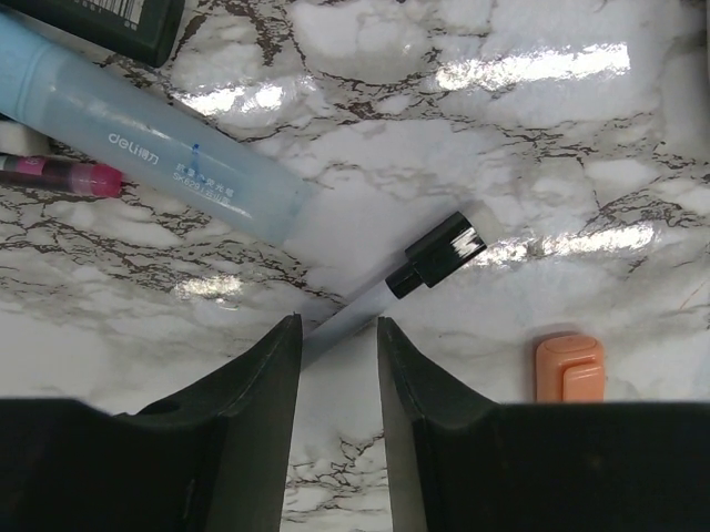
<question>Find the real distance, not the image one, between pixel 99,334 and pixel 648,279. Use centimetres.</question>
<answer>20.0 centimeters</answer>
<question>Report the depth value at pixel 344,464. Use centimetres.</question>
<answer>18.0 centimeters</answer>
<question>camera to pixel 165,192 distance pls
Use centimetres.</question>
<answer>12.8 centimeters</answer>
<question>Depth of pixel 648,279 from the viewer in centimetres?</question>
<answer>15.8 centimeters</answer>
<question>quick check: pixel 472,216 or pixel 393,379 closer to cam?</question>
<answer>pixel 393,379</answer>
<question>is pixel 99,334 further away than 30 centimeters from cam
Answer yes or no.</question>
<answer>no</answer>
<question>How far off is pixel 638,308 from whoever took this picture in centimetres?</question>
<answer>16.2 centimeters</answer>
